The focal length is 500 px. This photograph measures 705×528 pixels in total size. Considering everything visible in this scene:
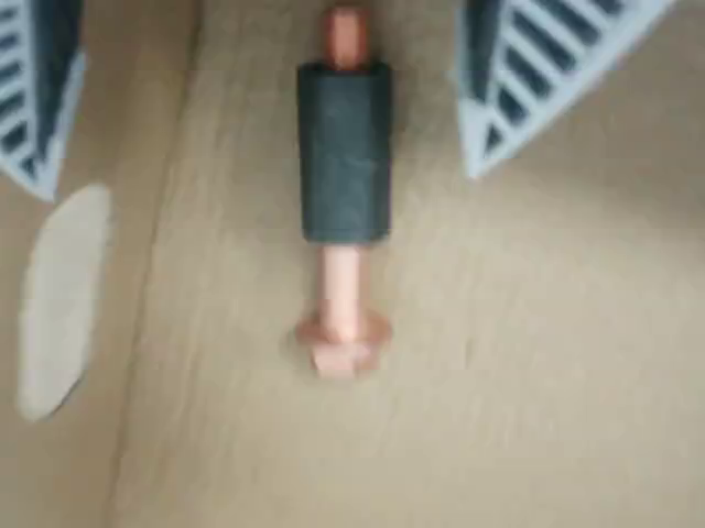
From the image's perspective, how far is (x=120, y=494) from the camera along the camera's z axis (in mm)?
158

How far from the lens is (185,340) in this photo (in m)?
0.152

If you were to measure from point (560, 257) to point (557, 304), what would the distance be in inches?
0.51

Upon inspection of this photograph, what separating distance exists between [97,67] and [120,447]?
0.111m

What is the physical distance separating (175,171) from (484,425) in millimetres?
119

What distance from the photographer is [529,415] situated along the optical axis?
0.474 feet

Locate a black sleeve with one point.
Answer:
[344, 154]

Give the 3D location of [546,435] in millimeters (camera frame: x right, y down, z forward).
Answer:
(53, 50, 145)

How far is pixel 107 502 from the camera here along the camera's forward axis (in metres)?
0.155

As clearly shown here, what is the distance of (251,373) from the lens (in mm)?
151

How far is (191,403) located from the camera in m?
0.154

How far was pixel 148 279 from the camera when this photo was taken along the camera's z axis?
15.0cm

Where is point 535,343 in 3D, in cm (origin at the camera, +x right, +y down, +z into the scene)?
(4.9, 2.3, 14.2)

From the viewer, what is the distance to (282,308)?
0.486 ft

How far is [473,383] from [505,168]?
6.2 centimetres
